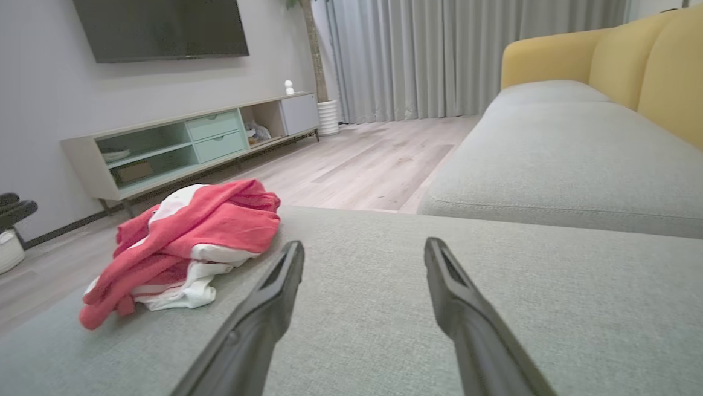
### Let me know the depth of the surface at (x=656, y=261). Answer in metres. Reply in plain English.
The camera is 0.25 meters from the surface at (x=656, y=261).

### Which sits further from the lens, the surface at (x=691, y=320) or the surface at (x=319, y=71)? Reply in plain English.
The surface at (x=319, y=71) is farther.

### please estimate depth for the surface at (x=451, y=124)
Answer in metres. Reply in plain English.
Roughly 3.08 meters from the viewpoint.

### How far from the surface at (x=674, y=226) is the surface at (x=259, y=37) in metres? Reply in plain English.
Somewhere around 3.23 meters.

